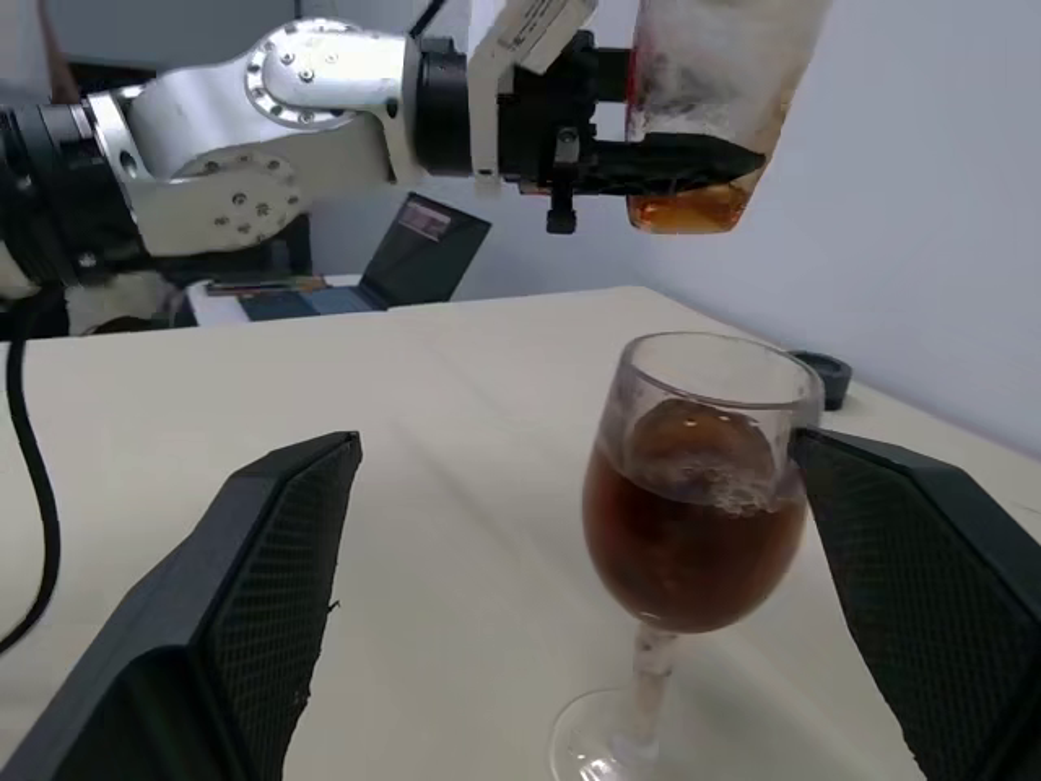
Length of the small amber residue at [692, 207] (longest side)? Reply in plain English.

around 4.8 cm

will need to grip the small amber residue at [692, 207], how wide is it
Reply in plain English.

Maybe 1.8 cm.

Where along the depth axis is the small amber residue at [692, 207], counting from the camera? Reply in plain English.

27.5 cm, roughly.

